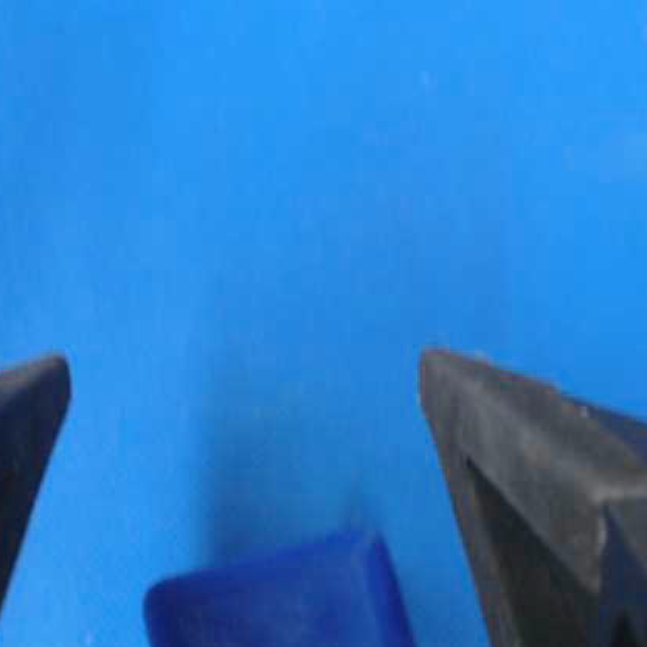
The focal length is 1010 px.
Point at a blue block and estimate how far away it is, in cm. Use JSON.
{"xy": [275, 613], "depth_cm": 15.5}
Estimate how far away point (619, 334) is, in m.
0.214
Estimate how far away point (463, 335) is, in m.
0.215
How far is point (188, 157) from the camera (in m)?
0.230
